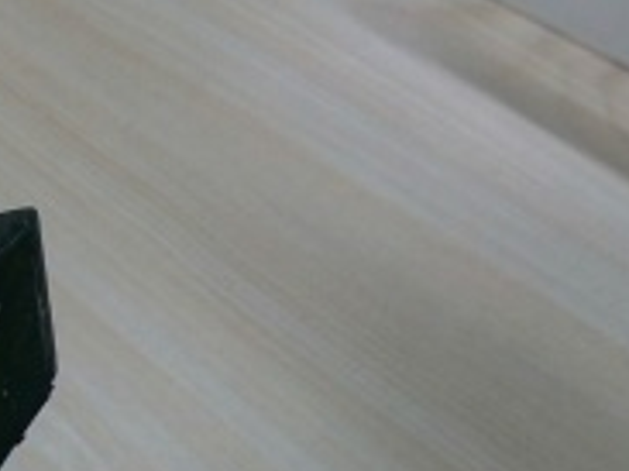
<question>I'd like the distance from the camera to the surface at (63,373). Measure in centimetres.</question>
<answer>23.5 centimetres</answer>
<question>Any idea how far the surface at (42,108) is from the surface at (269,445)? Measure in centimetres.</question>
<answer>14.9 centimetres</answer>
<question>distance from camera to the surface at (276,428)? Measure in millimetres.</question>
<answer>213 millimetres</answer>
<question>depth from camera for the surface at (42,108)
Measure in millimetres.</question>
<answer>274 millimetres</answer>
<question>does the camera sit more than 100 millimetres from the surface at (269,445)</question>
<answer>yep</answer>
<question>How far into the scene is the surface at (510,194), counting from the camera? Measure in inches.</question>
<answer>8.6 inches</answer>
